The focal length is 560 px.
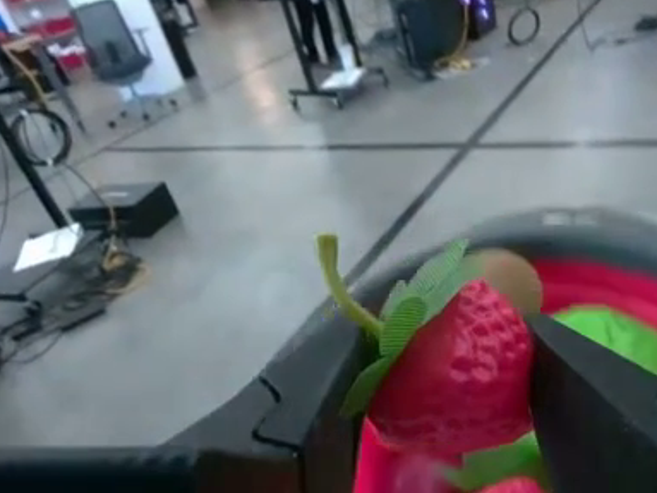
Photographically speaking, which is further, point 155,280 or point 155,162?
point 155,162

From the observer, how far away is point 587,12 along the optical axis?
162.70 inches

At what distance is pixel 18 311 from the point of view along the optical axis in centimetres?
260.8

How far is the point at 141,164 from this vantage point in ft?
13.179

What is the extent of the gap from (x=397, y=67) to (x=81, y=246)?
8.657 feet

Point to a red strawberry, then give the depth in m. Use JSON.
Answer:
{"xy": [460, 359], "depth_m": 0.092}

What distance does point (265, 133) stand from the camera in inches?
153.27

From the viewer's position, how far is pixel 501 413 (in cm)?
9.2

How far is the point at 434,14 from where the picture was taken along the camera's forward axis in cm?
383.5

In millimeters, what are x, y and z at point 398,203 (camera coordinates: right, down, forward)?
(329, -199, 2543)

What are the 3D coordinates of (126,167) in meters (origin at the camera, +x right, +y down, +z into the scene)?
(-1.390, -0.552, 4.029)

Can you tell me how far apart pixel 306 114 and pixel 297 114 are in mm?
81

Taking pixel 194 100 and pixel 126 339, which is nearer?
pixel 126 339

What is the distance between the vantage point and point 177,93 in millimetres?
5268

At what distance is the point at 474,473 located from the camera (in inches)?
7.64

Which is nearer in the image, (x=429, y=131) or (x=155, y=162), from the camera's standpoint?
(x=429, y=131)

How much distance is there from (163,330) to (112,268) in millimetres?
643

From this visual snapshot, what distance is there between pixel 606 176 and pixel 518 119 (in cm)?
81.3
